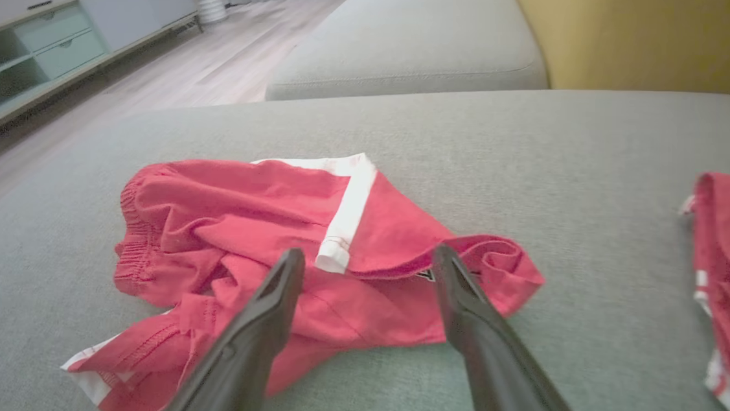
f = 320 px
camera distance difference the spot at <495, 216> vs the spot at <652, 319> ... 68 millimeters.
closer one (the spot at <238, 217>, the spot at <377, 65>) ... The spot at <238, 217>.
the spot at <370, 251> vs the spot at <503, 281> nearer camera ... The spot at <503, 281>.
